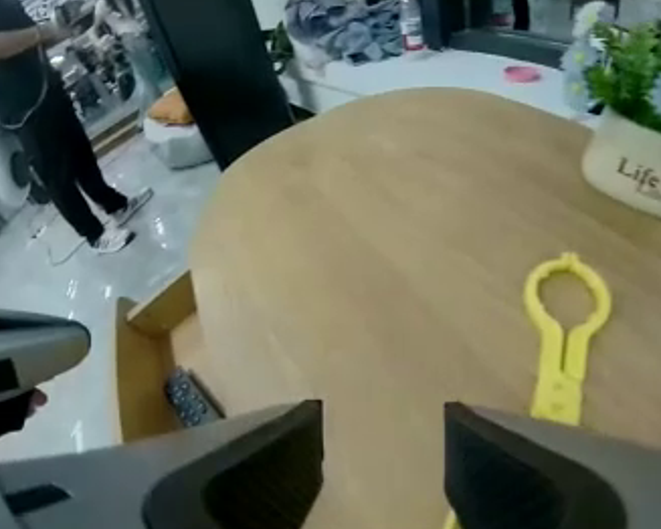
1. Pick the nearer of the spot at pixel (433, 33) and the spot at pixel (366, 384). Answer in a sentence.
The spot at pixel (366, 384) sits closer.
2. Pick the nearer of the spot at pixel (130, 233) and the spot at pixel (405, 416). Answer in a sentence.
The spot at pixel (405, 416) sits closer.
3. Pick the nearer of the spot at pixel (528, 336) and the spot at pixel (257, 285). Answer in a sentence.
The spot at pixel (528, 336) sits closer.
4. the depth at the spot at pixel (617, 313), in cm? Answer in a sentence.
The camera is 15.3 cm from the spot at pixel (617, 313).
